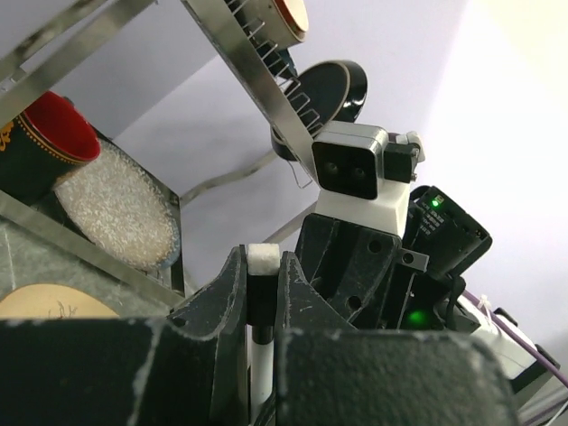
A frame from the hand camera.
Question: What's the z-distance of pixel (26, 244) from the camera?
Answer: 43.5 cm

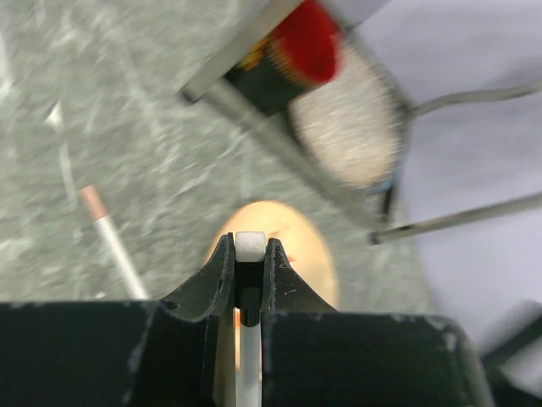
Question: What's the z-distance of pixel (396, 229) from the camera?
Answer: 53.9 cm

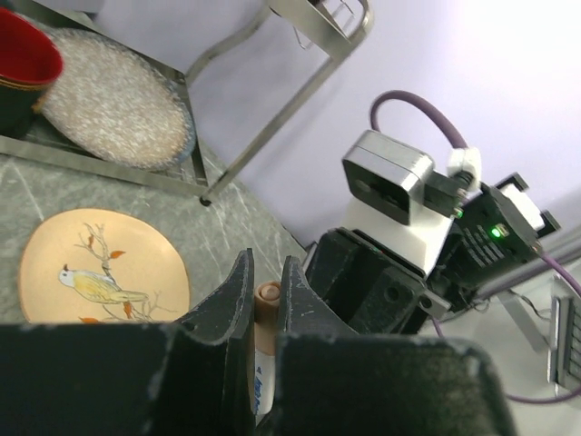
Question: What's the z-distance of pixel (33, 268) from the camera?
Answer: 36.9 cm

